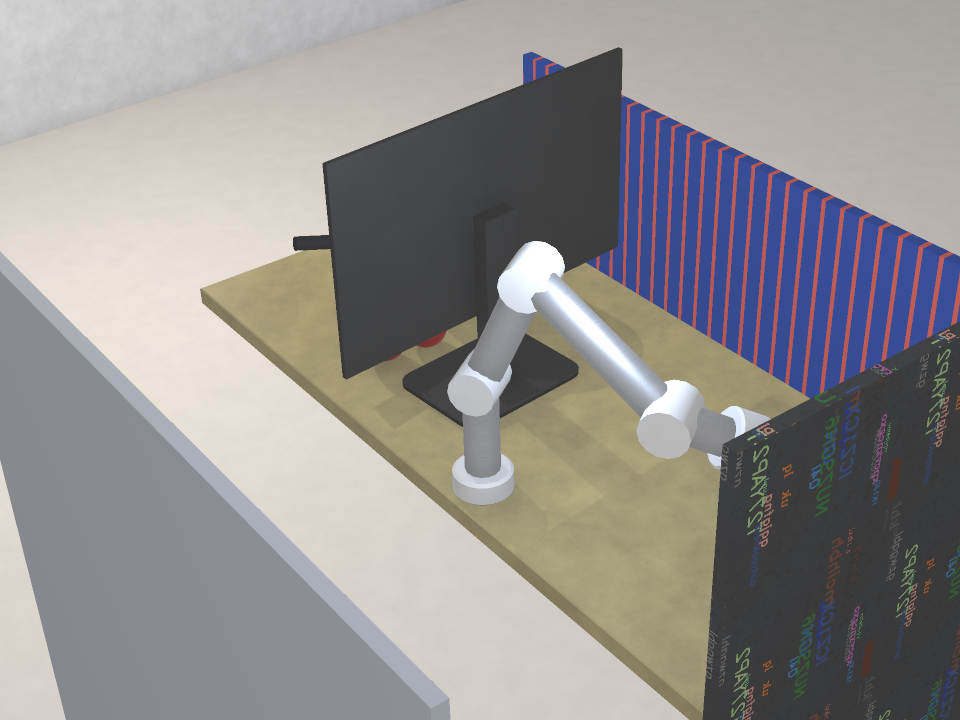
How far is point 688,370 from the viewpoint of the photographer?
2251 millimetres

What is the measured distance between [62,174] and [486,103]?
2897 millimetres

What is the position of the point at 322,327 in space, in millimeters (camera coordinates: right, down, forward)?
(-242, -50, 2378)

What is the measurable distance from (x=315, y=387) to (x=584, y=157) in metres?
0.510

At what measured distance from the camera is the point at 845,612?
173.2cm

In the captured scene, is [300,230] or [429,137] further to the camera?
[300,230]

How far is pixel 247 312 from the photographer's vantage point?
2421 millimetres

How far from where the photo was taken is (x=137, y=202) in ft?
14.588

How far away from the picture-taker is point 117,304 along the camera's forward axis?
3.979 meters

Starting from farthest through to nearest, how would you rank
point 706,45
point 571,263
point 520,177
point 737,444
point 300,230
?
point 706,45
point 300,230
point 571,263
point 520,177
point 737,444

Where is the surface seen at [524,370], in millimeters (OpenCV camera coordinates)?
(65, 15, 2246)

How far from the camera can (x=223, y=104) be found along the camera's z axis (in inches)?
196.70

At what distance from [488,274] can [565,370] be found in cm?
22.1

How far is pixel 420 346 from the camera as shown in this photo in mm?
2305

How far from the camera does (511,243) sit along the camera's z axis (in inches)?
83.12

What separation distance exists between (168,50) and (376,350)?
127.37 inches

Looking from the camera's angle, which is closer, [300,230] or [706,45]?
[300,230]
